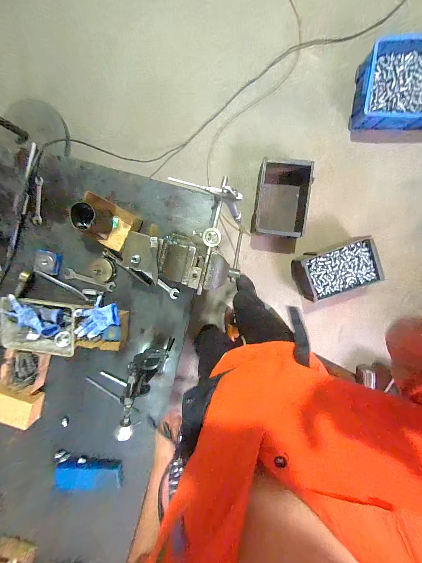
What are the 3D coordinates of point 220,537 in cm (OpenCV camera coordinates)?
(0.8, 20.4, 16.9)

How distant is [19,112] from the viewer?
1149 mm

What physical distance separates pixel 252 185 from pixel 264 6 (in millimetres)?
854

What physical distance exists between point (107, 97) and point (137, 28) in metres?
0.37

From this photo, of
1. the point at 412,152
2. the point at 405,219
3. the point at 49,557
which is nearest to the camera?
the point at 49,557

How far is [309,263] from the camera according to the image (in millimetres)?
1074

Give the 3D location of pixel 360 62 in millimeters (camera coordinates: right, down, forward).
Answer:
(700, -1028, 997)

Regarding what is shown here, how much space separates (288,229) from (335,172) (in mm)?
470

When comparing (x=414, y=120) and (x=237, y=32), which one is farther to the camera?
(x=237, y=32)

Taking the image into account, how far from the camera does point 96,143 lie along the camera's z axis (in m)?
1.30

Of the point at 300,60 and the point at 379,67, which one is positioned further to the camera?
the point at 300,60

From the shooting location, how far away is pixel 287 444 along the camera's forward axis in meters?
0.21

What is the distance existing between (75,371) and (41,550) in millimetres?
810

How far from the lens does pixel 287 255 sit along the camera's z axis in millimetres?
1214

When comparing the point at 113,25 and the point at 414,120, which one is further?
the point at 113,25

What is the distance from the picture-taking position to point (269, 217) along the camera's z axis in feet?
3.82

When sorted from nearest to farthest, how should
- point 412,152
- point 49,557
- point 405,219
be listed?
point 49,557
point 412,152
point 405,219

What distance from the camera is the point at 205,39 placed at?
118.2 centimetres

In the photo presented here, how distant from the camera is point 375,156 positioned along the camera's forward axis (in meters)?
1.15

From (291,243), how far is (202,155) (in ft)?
2.29

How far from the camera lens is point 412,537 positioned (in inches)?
4.79

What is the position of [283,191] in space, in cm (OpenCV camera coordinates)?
(38.2, -46.9, 111.1)

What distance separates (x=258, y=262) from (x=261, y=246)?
0.314 ft
